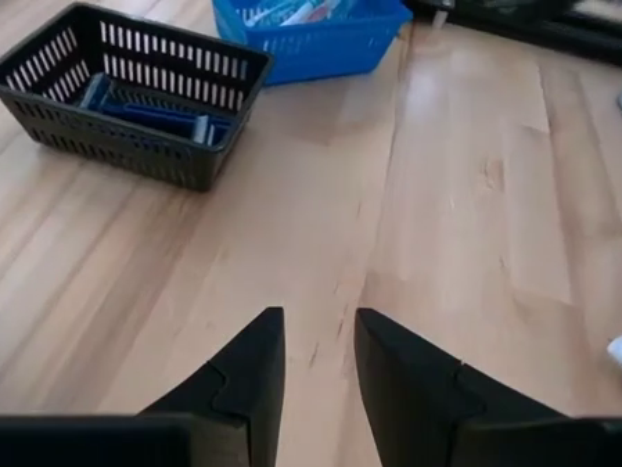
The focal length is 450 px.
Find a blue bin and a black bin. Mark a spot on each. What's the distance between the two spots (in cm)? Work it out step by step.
Blue bin: pixel (334, 47), depth: about 36.9 cm
Black bin: pixel (176, 69), depth: about 33.6 cm
Gap across the image: about 12.7 cm
Depth gap = 36.9 - 33.6 = 3.3 cm
Straight-line distance = sqrt(gap across the image^2 + depth gap^2) = sqrt(12.7^2 + 3.3^2) = 13.1 cm
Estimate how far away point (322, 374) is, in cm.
23.4
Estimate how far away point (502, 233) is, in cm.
31.4
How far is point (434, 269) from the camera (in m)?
0.29
